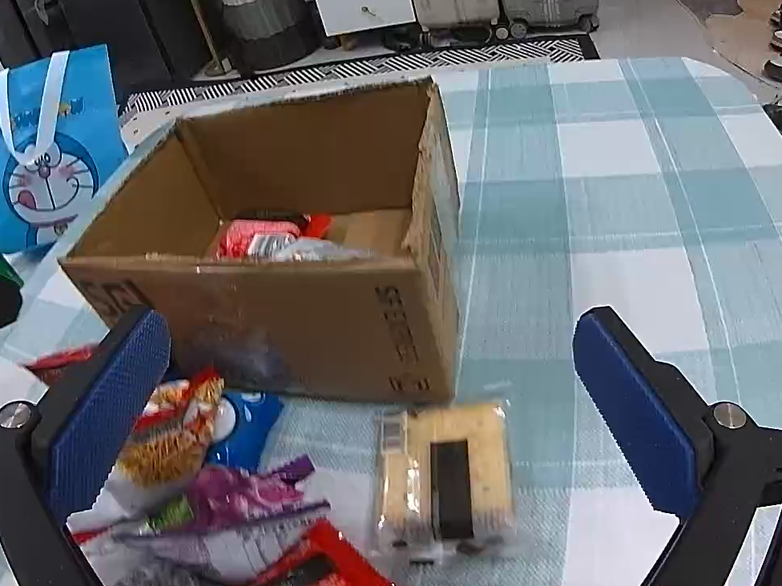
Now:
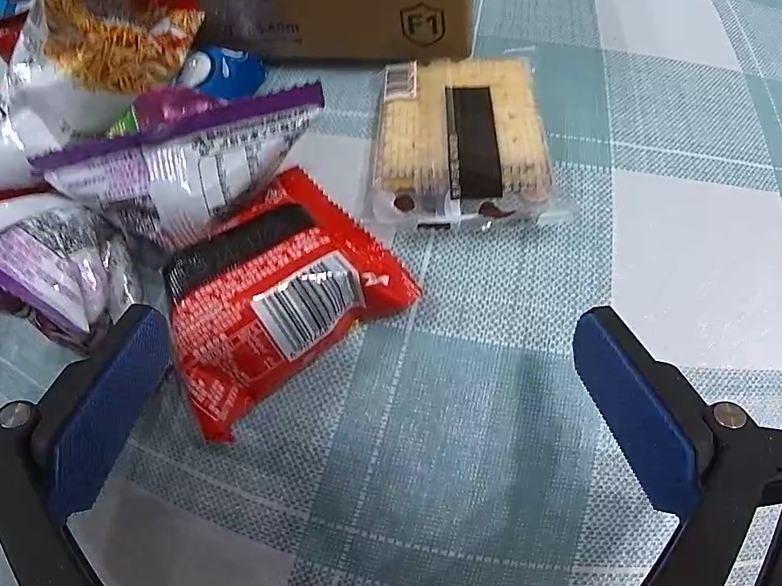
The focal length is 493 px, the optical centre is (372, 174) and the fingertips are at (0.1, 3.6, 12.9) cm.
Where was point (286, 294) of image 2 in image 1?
out of view
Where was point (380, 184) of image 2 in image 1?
[381, 524]
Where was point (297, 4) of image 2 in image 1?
[301, 368]
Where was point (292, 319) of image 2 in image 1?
out of view
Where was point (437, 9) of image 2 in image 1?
[421, 376]
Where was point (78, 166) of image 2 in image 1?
[151, 539]
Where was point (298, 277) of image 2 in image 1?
out of view
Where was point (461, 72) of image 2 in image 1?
[444, 424]
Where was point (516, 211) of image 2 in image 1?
[486, 547]
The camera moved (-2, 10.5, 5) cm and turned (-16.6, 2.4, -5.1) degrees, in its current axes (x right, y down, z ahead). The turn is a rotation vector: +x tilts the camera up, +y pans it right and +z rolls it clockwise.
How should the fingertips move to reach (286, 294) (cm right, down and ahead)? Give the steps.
Match in image 1: out of view, so can't triangulate
Depth by eye ≈ 14.0 cm
Right of the camera = (x − centre x) × depth / focal length = (286 − 372) × 14.0 / 493 = -2.4 cm
Down from the camera = (y − centre y) × depth / focal length = (294 − 174) × 14.0 / 493 = 3.4 cm
From the fingertips = (right, down, depth) − fingertips = (-2.4, 3.4, 14.0) − (0.1, 3.6, 12.9) = (-2.5, -0.2, 1.1) cm
Between the fingers? maybe
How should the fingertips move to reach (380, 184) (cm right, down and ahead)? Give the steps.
Match in image 1: (381, 524)
Lens distortion: too large to triangulate
Depth by eye ≈ 18.1 cm
Right of the camera = (x − centre x) × depth / focal length = (380 − 372) × 18.1 / 493 = 0.3 cm
Down from the camera = (y − centre y) × depth / focal length = (184 − 174) × 18.1 / 493 = 0.4 cm
From the fingertips = (right, down, depth) − fingertips = (0.3, 0.4, 18.1) − (0.1, 3.6, 12.9) = (0.2, -3.2, 5.2) cm
Between the fingers? no
